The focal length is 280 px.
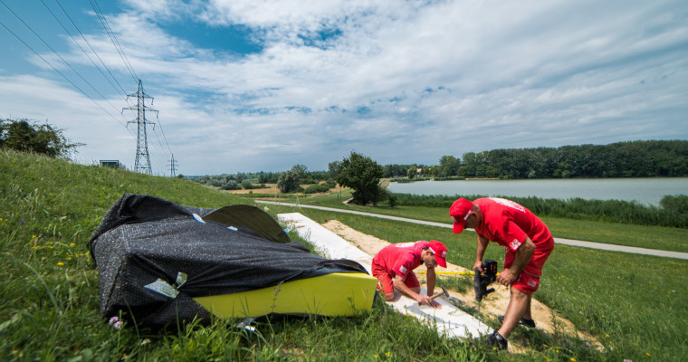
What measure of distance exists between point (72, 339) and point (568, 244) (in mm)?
20211

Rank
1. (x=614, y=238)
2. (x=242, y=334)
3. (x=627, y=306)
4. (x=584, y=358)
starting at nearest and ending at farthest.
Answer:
(x=242, y=334)
(x=584, y=358)
(x=627, y=306)
(x=614, y=238)

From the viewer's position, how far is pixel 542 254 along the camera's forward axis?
329 centimetres

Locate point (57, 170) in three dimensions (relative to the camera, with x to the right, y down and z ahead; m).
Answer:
(-5.29, -0.19, 5.12)

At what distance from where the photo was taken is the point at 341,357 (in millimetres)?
1967

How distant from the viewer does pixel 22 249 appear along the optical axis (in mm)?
2287

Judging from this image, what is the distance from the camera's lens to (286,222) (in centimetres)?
1138

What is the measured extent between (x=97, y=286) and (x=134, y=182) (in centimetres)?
629

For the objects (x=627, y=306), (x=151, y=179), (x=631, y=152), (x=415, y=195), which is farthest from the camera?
(x=631, y=152)

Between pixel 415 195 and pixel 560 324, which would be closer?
pixel 560 324

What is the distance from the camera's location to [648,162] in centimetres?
6631

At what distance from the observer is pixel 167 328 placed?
80.8 inches

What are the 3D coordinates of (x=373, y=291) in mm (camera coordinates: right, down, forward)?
(299, 1127, 2822)

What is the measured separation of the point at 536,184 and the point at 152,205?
76555 mm

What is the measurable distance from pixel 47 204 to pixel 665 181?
83.8 metres

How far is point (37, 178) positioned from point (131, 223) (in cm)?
314

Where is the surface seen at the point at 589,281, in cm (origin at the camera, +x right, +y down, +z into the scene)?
(637, 262, 720)

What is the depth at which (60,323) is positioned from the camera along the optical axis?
1.53 meters

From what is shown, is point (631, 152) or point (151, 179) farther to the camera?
point (631, 152)

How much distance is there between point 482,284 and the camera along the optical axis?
11.6ft

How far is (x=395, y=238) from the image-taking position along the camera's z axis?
11.6 metres

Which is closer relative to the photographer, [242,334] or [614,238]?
[242,334]

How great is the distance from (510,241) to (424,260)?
1137 mm
